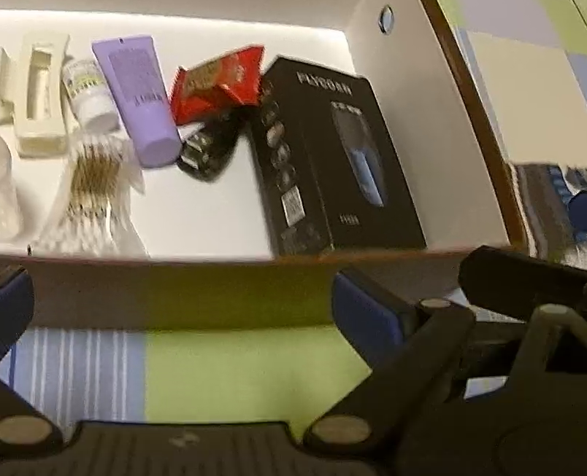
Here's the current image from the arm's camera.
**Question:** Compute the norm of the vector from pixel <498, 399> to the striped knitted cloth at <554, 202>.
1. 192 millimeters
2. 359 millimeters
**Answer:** 2.

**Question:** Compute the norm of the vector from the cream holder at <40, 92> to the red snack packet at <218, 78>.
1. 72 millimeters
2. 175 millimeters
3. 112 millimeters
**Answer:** 3.

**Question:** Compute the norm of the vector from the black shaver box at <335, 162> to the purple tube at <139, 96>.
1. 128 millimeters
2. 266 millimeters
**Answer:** 1.

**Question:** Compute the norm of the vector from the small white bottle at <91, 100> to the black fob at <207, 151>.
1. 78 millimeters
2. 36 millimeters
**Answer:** 1.

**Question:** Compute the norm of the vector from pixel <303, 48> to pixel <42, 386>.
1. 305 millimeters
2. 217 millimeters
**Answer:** 1.

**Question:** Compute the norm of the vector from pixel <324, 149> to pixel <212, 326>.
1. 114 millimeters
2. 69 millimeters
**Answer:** 1.

